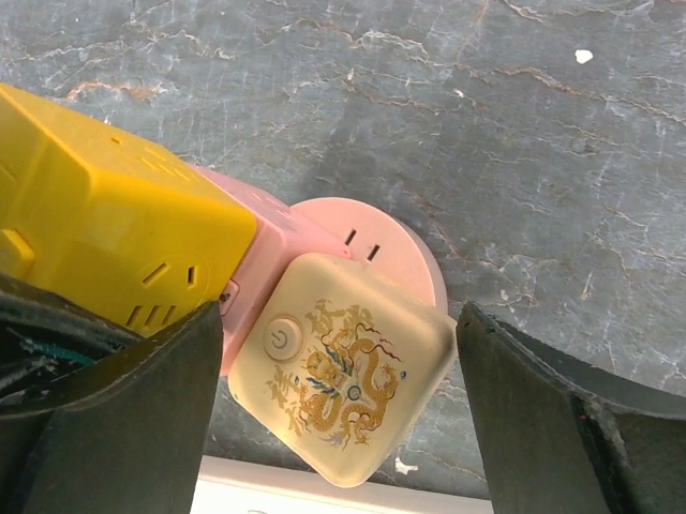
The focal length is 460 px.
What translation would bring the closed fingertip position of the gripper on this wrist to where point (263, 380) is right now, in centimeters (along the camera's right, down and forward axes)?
(-2.5, 2.2, -0.3)

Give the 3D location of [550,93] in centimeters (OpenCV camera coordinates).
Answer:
(9.4, -7.4, 20.8)

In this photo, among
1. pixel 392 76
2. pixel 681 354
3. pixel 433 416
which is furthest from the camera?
pixel 392 76

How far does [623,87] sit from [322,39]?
0.152 m

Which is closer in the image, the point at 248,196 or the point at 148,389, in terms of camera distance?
the point at 148,389

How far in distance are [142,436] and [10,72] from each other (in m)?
0.388

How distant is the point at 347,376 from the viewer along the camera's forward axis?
0.136 m

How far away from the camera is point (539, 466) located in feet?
0.284

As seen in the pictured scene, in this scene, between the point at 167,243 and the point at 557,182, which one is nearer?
the point at 167,243

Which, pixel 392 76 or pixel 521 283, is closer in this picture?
pixel 521 283

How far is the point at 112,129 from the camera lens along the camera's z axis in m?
0.139

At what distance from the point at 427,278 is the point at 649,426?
141 millimetres

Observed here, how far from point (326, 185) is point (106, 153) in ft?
0.459

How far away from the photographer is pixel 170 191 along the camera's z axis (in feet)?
0.386

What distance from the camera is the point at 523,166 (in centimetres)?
20.9

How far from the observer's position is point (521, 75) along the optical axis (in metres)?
0.213

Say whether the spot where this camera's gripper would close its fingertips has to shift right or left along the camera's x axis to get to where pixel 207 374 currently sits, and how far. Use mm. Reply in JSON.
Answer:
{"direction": "left", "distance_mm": 37}

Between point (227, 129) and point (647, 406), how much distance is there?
253 mm

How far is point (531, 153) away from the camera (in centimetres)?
20.8

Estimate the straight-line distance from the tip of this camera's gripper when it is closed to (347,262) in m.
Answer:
0.016

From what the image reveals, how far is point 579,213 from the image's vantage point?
7.80 inches

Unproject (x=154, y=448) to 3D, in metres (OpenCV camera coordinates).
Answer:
(-0.038, 0.039, 0.094)

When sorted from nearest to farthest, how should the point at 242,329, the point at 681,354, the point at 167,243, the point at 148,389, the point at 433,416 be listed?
the point at 148,389 → the point at 167,243 → the point at 242,329 → the point at 681,354 → the point at 433,416

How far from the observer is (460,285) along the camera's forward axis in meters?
0.213

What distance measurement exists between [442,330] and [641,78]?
15.2cm

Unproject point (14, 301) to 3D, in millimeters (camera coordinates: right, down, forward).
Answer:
(-60, 8, 84)

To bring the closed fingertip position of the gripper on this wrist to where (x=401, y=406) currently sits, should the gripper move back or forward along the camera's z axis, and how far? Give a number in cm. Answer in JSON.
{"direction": "back", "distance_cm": 2.0}
